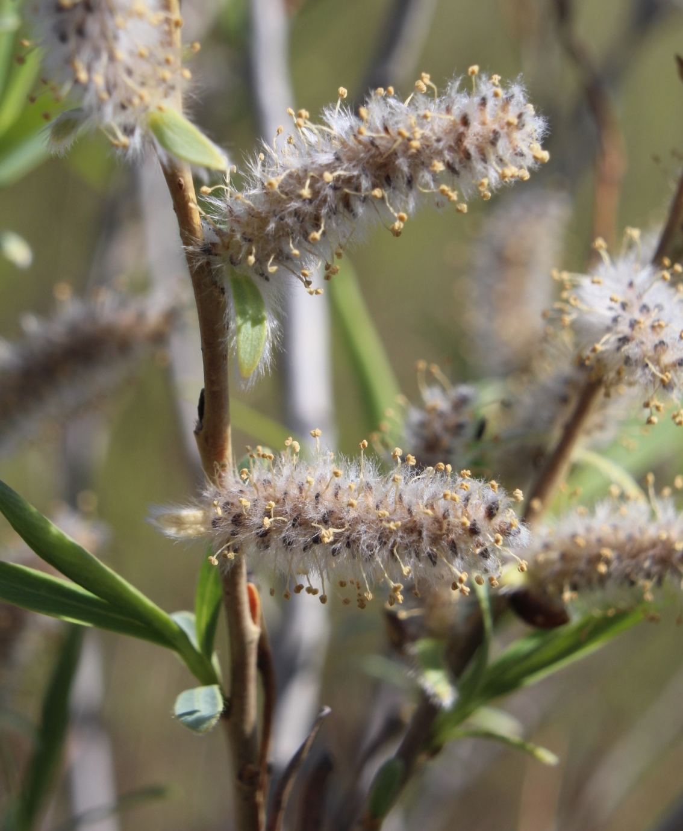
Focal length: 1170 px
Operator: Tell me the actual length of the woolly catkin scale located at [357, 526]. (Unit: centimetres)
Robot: My estimate is 3.1 cm.
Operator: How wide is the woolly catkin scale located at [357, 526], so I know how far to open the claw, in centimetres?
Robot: Close to 1.2 cm.
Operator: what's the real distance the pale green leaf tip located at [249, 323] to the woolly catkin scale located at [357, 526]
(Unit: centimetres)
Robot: The distance is about 1.9 cm.
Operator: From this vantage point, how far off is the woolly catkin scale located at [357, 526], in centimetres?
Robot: Roughly 9.7 cm from the viewpoint.
